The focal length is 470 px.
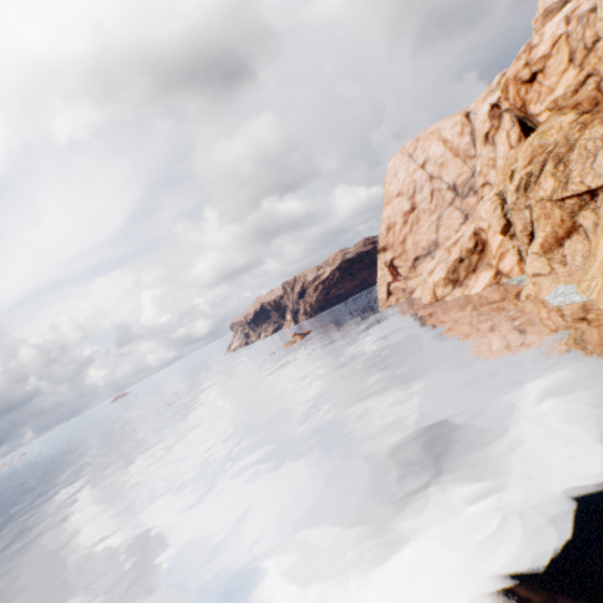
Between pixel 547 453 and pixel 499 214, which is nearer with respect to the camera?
pixel 547 453

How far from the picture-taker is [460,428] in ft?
98.0

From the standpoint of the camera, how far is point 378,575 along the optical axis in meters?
19.7

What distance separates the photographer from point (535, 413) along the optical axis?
27239 millimetres

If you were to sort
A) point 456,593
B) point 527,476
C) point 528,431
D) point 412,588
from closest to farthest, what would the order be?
1. point 456,593
2. point 412,588
3. point 527,476
4. point 528,431

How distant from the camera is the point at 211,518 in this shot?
3499 cm

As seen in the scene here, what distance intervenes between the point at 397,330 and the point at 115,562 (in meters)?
47.7

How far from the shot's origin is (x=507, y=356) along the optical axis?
125 ft

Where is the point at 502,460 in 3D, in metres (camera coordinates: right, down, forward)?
(10.33, 8.40, 24.11)

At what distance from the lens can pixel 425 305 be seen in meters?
77.4

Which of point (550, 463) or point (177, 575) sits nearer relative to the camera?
point (550, 463)

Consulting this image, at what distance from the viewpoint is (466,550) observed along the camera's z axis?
1879 cm

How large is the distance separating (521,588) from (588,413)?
1221cm

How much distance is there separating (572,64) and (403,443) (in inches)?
2125

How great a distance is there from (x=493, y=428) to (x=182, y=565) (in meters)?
22.0

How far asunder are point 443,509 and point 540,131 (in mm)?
45896

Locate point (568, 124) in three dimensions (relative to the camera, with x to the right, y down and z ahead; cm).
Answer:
(2677, -1725, 5226)

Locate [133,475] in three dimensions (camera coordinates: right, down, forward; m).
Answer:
(-24.25, 25.25, 63.77)

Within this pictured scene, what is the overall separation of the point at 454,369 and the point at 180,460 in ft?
120

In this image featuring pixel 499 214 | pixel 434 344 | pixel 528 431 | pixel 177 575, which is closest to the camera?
pixel 528 431

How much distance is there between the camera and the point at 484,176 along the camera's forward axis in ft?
259

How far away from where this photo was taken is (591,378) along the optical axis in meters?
28.2

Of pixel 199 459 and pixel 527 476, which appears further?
pixel 199 459
